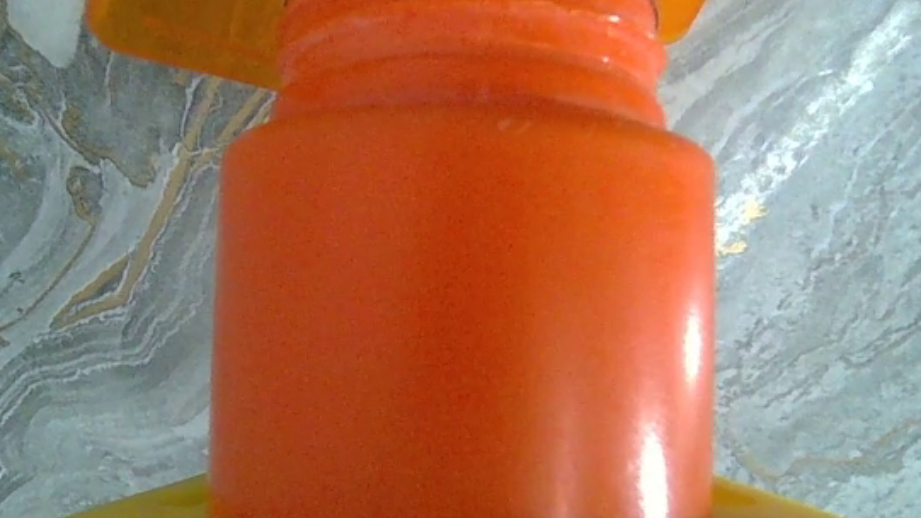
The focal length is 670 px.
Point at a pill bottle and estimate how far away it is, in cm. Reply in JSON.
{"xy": [458, 356], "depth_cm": 5.5}
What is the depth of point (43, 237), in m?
0.123
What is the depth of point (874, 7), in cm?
11.2
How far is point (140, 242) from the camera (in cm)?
12.3
